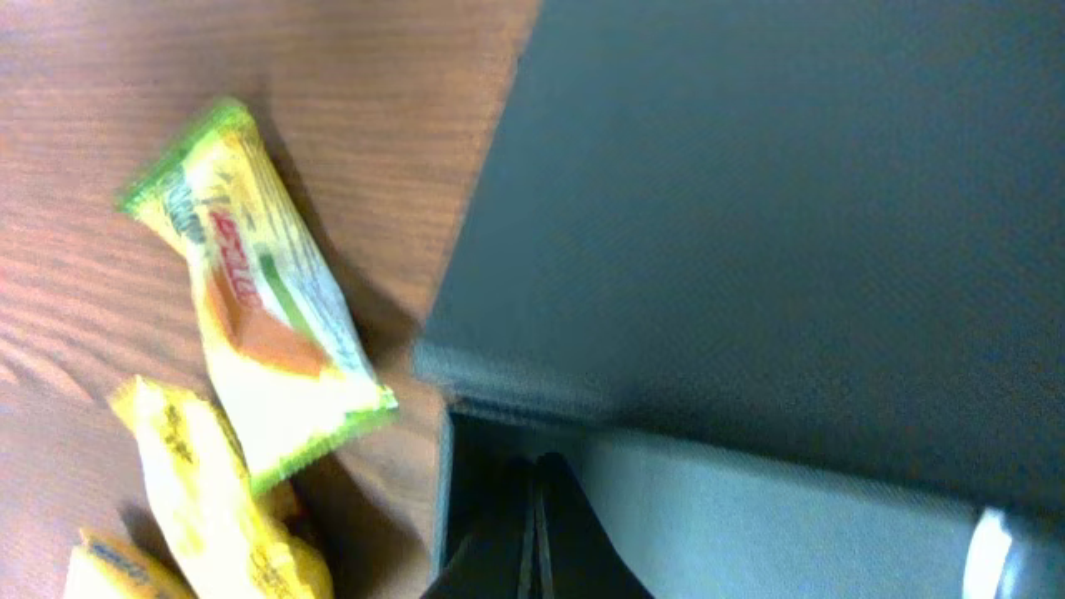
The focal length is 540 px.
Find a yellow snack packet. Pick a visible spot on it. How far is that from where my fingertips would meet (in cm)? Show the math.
Where the fingertips would meet: at (526, 495), depth ≈ 9.5 cm
Yellow snack packet: at (302, 393), depth ≈ 15.2 cm
Ahead = object depth − fingertip depth = 15.2 − 9.5 = 5.7 cm
Right of the fingertips ≈ -6.4 cm
Down from the fingertips ≈ -0.8 cm
Total distance = √(ahead² + right² + down²) = √(5.7² + (-6.4)² + (-0.8)²) = 8.6 cm
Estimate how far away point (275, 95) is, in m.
0.19
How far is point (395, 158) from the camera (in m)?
0.17
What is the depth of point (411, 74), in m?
0.17
